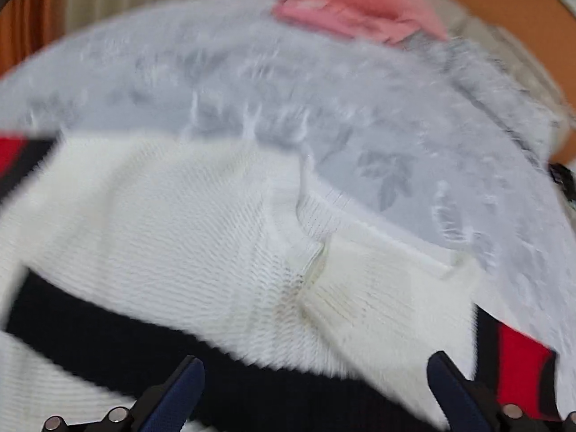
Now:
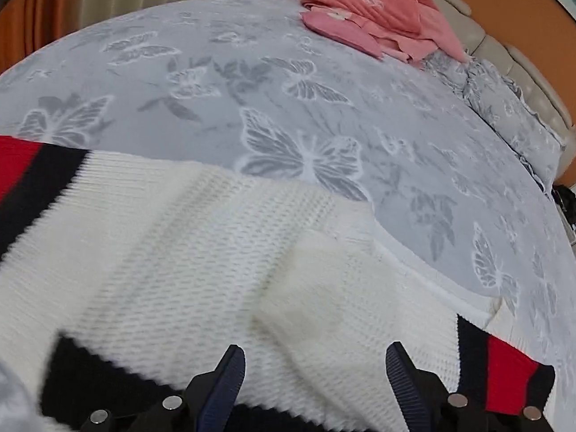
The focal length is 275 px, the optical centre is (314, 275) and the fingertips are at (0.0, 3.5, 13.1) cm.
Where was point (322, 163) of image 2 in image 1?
[265, 128]
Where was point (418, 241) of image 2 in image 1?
[363, 191]
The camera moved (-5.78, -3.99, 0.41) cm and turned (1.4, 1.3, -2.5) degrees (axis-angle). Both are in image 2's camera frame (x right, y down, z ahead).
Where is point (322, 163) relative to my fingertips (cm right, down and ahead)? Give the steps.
Match in image 1: (265, 128)
Lens distortion: too large to triangulate
Depth by eye ≈ 24.4 cm
Right of the camera ≈ 0.8 cm
Down from the camera ≈ -10.6 cm
Offset = (right, down, depth) − fingertips = (0.8, -10.6, 24.4) − (0.0, 3.5, 13.1) = (0.8, -14.1, 11.3) cm
Between the fingers? no
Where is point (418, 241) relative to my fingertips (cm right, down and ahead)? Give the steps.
Match in image 1: (363, 191)
Lens distortion: too large to triangulate
Depth by eye ≈ 25.7 cm
Right of the camera ≈ 10.3 cm
Down from the camera ≈ -3.4 cm
Offset = (right, down, depth) − fingertips = (10.3, -3.4, 25.7) − (0.0, 3.5, 13.1) = (10.3, -6.9, 12.6) cm
Between the fingers? no
